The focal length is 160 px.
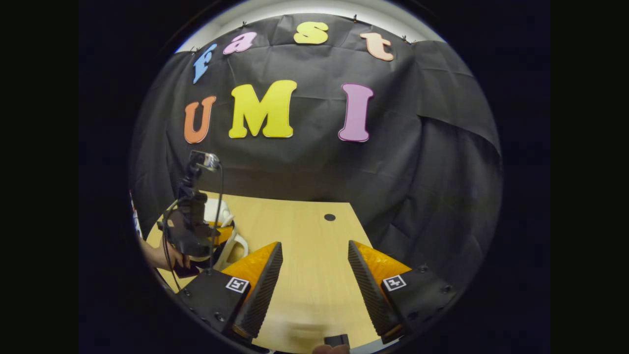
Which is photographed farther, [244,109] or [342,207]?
[342,207]

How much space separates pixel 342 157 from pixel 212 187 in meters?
0.820

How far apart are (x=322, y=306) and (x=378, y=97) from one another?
3.529ft

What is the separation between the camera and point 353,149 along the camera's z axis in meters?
0.818

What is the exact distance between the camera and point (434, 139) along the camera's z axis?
2.402 ft

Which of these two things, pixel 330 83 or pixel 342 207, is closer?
pixel 330 83

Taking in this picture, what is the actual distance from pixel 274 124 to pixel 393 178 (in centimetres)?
77.9

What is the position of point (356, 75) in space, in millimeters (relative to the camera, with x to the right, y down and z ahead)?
(239, -705, 621)

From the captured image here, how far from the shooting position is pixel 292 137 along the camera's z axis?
0.771 m

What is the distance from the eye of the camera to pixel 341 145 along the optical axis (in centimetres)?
80.2

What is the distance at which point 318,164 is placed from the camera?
33.36 inches

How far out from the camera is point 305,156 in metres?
0.818

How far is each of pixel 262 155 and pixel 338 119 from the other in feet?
1.467

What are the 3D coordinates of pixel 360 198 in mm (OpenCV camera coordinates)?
(309, 42, 967)

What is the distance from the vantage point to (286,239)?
63.3 centimetres

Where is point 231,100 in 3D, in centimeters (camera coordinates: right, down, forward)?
(-44.5, -57.8, 67.9)

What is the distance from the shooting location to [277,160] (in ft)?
2.702

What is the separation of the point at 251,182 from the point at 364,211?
739 millimetres

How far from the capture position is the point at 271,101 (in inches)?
26.81

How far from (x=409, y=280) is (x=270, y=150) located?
32.99 inches
